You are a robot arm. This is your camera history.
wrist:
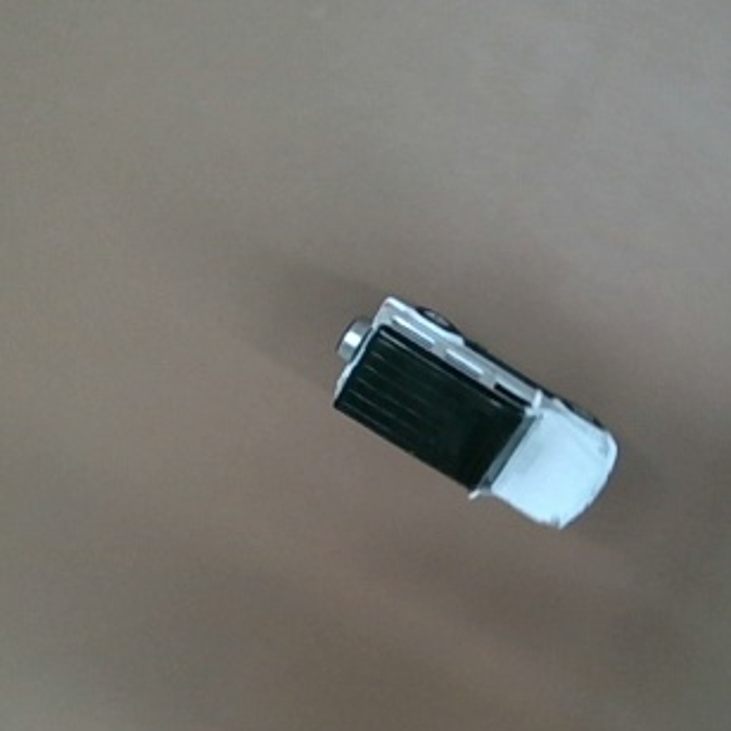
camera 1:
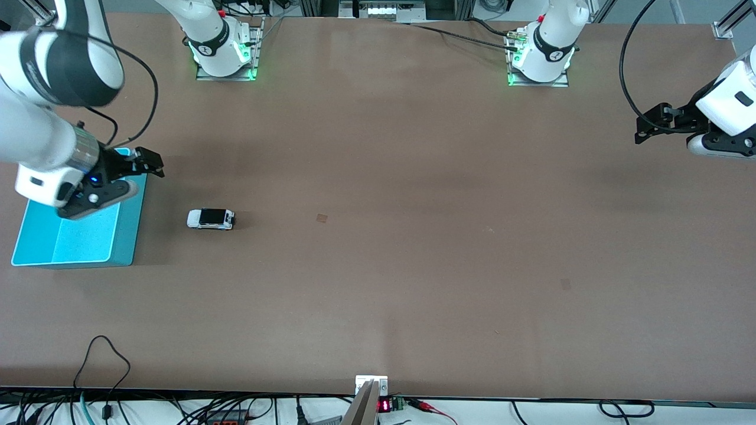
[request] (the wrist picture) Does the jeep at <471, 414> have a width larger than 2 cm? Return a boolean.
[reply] True
